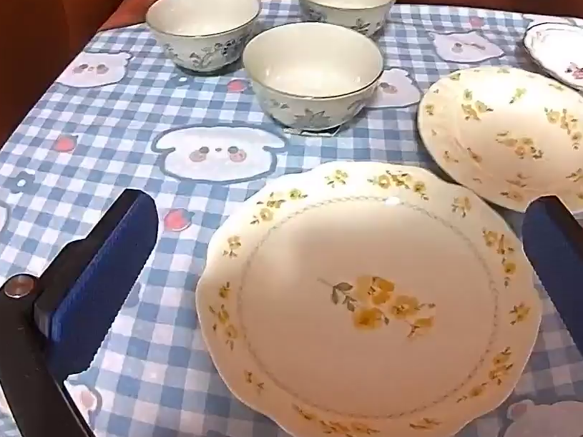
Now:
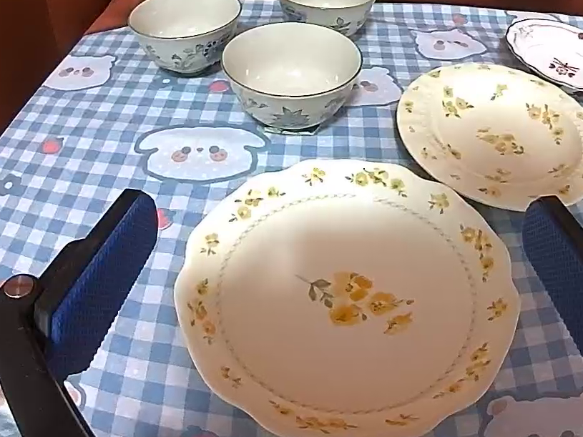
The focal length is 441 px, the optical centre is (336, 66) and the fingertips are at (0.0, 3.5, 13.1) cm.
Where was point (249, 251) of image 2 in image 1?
[271, 254]
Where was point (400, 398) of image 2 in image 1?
[422, 401]
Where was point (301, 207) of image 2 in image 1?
[323, 209]
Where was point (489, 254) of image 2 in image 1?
[511, 259]
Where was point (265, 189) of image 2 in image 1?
[287, 191]
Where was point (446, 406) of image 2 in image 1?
[469, 410]
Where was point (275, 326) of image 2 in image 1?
[297, 329]
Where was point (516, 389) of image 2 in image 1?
[535, 393]
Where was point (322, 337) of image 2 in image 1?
[345, 341]
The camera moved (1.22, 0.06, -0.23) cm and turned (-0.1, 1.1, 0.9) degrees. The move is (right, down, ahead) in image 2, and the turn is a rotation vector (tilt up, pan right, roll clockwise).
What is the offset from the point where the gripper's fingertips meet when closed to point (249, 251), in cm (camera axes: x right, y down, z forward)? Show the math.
In image 1: (271, 254)
Lens distortion: too large to triangulate
Estimated depth ≈ 28.5 cm
Right of the camera ≈ -6.0 cm
Down from the camera ≈ 12.9 cm
Offset = (right, down, depth) - fingertips = (-6.0, 12.9, 28.5) - (0.0, 3.5, 13.1) = (-6.0, 9.4, 15.4) cm
Between the fingers? no
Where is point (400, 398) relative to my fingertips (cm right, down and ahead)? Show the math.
In image 1: (422, 401)
Lens distortion: too large to triangulate
Estimated depth ≈ 19.8 cm
Right of the camera ≈ 3.7 cm
Down from the camera ≈ 19.0 cm
Offset = (right, down, depth) - fingertips = (3.7, 19.0, 19.8) - (0.0, 3.5, 13.1) = (3.7, 15.5, 6.7) cm
Between the fingers? no
